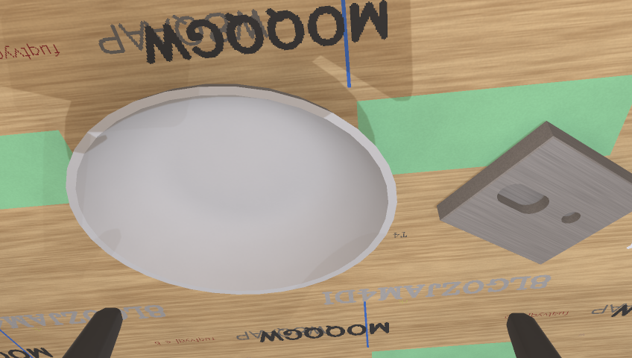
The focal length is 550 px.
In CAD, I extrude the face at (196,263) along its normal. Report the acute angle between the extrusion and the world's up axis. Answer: 50 degrees
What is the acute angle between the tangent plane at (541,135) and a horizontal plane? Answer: 90 degrees
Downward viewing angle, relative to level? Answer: 42 degrees
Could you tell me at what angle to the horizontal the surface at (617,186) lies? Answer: 0 degrees
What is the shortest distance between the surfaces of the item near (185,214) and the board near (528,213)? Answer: 3.2 centimetres
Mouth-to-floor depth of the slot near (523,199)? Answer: 0.5 centimetres
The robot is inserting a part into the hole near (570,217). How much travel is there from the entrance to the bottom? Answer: 0.4 centimetres
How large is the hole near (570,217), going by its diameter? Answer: 0.7 centimetres
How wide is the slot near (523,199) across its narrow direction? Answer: 1.2 centimetres
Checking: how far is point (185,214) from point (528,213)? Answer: 13.7 centimetres
